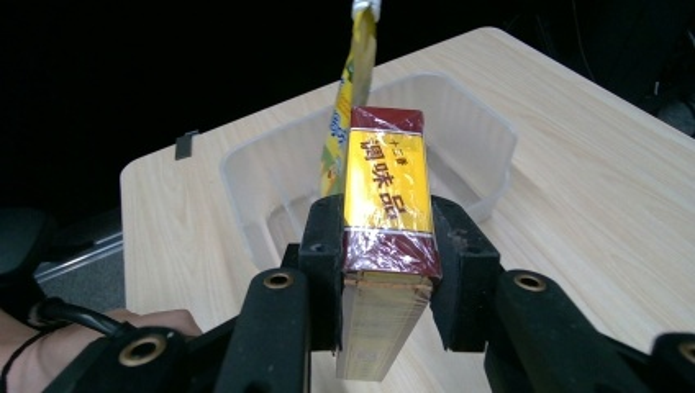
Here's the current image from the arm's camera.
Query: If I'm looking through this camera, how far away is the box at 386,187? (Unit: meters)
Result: around 0.085m
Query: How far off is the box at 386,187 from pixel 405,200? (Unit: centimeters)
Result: around 0.6cm
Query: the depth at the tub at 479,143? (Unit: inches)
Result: around 13.5in
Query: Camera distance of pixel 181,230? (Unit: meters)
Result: around 0.394m
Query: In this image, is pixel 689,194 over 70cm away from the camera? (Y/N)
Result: N
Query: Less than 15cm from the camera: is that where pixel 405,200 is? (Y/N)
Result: Y
